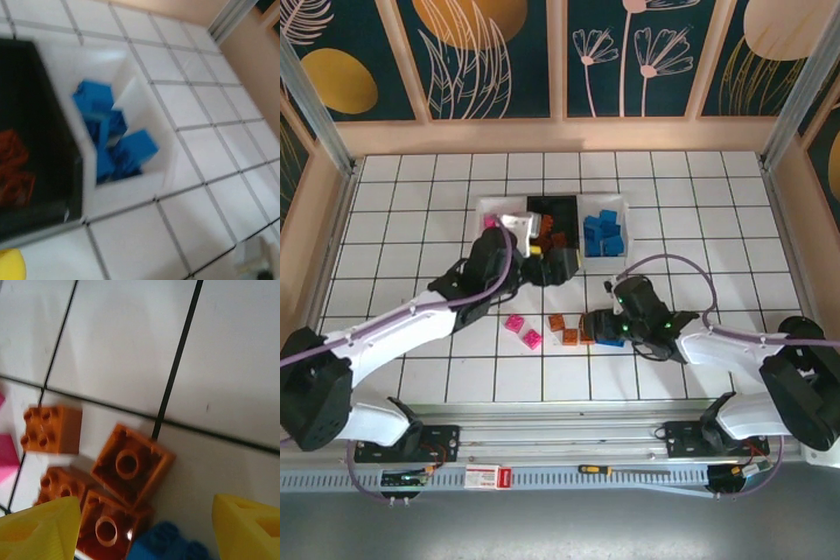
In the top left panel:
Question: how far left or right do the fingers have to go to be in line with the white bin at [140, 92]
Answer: Maybe 1.8 cm left.

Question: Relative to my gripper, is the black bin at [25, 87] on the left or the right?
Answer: My answer: left.

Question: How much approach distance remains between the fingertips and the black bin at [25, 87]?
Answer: 21.6 cm more.

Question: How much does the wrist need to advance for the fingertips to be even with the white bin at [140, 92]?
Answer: 26.6 cm from the fingertips.

